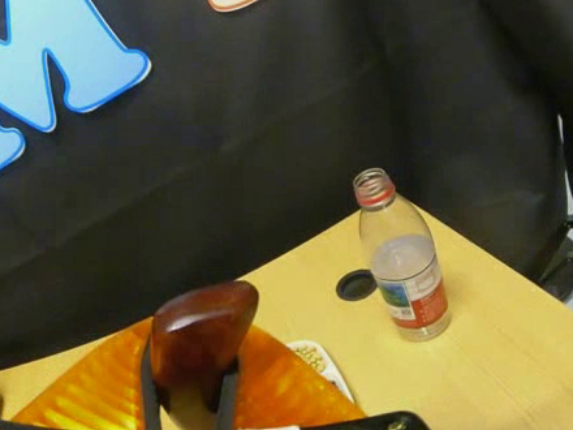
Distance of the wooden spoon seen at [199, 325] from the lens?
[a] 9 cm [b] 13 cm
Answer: [a]
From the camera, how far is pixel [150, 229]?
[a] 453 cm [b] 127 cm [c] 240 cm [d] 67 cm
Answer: [d]
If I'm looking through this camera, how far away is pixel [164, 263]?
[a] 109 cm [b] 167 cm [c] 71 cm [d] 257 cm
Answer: [c]
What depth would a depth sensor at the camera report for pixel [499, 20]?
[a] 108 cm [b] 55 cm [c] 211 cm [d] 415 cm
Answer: [b]
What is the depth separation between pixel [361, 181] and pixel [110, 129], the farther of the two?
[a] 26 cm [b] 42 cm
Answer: [a]
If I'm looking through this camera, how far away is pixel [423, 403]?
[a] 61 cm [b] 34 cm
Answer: [b]
